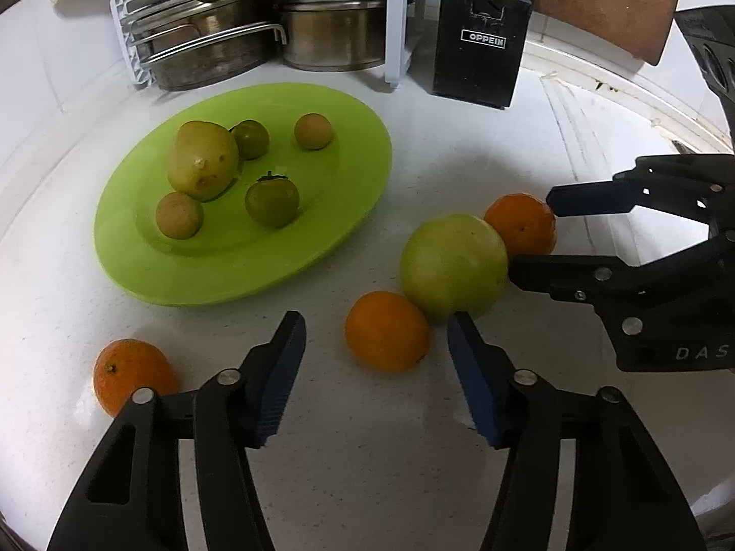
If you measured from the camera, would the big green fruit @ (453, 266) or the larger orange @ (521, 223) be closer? the big green fruit
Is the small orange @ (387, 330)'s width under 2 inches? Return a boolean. true
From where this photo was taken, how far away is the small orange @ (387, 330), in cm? 11.4 centimeters
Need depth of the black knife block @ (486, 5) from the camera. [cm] 20.9 centimeters
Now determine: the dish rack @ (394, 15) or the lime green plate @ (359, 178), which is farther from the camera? the dish rack
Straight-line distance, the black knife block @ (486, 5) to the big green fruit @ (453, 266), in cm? 24.6 centimeters
